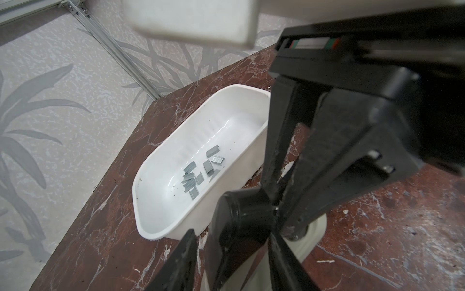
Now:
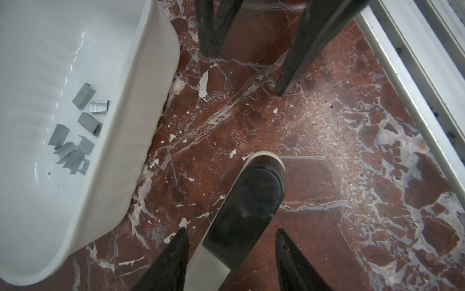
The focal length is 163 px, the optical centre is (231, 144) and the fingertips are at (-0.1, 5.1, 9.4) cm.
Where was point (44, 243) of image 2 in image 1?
[155, 223]
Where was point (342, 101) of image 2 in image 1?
[429, 233]
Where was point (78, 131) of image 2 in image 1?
[200, 169]
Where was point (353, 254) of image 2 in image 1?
out of view
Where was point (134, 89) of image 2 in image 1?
[244, 157]
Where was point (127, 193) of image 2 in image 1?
[208, 220]
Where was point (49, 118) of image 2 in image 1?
[191, 156]
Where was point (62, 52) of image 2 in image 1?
[214, 127]
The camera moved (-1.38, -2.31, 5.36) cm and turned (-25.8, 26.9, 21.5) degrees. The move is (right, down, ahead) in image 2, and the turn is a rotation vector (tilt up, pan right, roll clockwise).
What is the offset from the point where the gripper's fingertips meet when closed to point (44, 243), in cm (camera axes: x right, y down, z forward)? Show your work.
In image 1: (155, 223)
Lens distortion: small
Without the rotation = (155, 223) rotated by (25.8, -26.9, -21.5) degrees = (86, 197)
Parallax in y = 197 - 243 = -46 px
Pixels from centre = 197 - 144 = 53 px
Depth = (focal length * move down - pixels from centre * move ahead) / parallax = (163 * (-2.31) - 53 * 5.36) / (-46) = (-376.53 - 284.08) / (-46) = -660.61 / (-46) = 14.4 cm
Right of the camera ≈ -16.6 cm
Down from the camera ≈ 8.2 cm
Offset = (right, down, depth) - fingertips = (-16.6, 8.2, 14.4) - (-0.1, 5.1, 9.4) = (-16.5, 3.1, 5.0) cm
Between the fingers? no
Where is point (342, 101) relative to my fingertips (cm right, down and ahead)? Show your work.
In image 1: (429, 233)
Lens distortion: small
Without the rotation = (429, 233) rotated by (25.8, -26.9, -21.5) degrees = (300, 100)
Parallax in x = 300 - 342 = -42 px
Pixels from centre = 300 - 231 = 69 px
Depth = (focal length * move right - pixels from centre * move ahead) / parallax = (163 * (-1.38) - 69 * 5.36) / (-42) = (-224.94 - 369.84) / (-42) = -594.78 / (-42) = 14.2 cm
Right of the camera ≈ 9.6 cm
Down from the camera ≈ -3.6 cm
Offset = (right, down, depth) - fingertips = (9.6, -3.6, 14.2) - (-0.1, 5.1, 9.4) = (9.7, -8.7, 4.8) cm
Between the fingers? no
